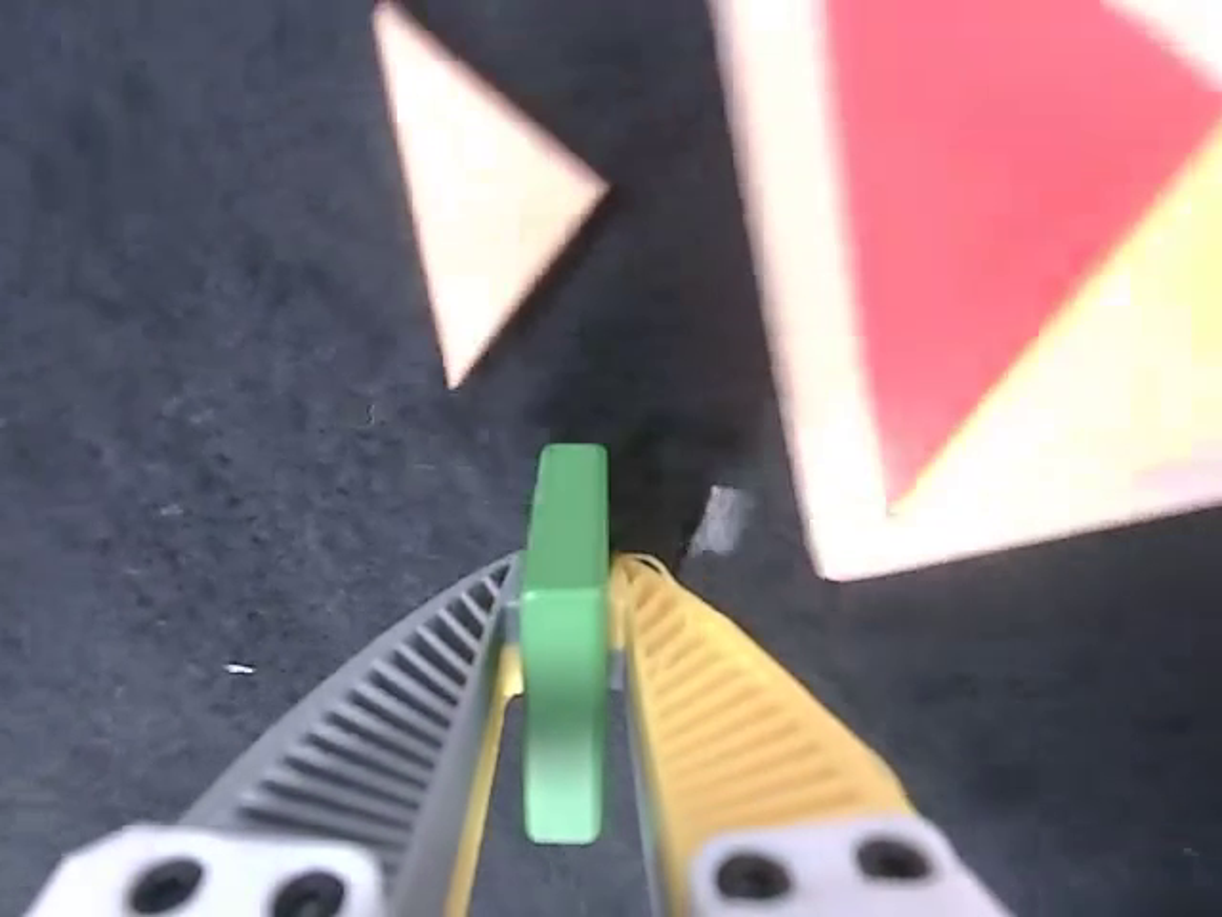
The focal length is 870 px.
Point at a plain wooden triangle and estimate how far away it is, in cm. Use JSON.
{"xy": [482, 191], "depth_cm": 11.4}
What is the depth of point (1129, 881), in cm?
17.8
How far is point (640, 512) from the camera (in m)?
0.142
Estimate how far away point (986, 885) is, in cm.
17.9
